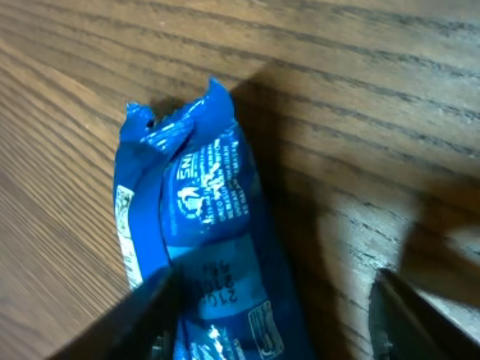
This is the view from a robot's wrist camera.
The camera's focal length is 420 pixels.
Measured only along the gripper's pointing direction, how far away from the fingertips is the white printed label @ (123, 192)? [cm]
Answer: 1.7
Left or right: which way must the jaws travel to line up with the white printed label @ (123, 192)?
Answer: left
